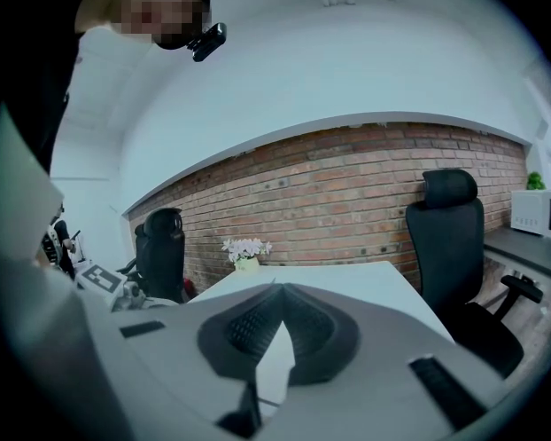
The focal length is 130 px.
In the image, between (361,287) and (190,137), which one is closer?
(361,287)

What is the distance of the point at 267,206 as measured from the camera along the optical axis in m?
0.767

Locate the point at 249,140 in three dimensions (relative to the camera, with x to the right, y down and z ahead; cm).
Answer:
(-13.7, -40.7, 61.7)

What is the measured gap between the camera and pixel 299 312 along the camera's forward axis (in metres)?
0.087

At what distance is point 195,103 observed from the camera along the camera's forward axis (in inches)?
28.42

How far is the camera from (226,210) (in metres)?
0.877

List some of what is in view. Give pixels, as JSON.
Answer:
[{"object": "microwave", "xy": [535, 214]}]

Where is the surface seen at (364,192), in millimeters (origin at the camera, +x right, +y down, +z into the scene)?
(442, -140, 579)

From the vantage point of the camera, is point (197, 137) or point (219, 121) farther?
point (197, 137)

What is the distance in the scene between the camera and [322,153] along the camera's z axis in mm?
626

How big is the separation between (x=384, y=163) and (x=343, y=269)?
1.855 ft

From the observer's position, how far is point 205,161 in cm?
76.5

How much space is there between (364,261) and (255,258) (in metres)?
0.588

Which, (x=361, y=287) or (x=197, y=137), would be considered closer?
(x=361, y=287)

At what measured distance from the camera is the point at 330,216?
65.3 centimetres

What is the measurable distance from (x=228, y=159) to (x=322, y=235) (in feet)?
2.518

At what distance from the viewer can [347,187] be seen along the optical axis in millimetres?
606

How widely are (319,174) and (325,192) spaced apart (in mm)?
102
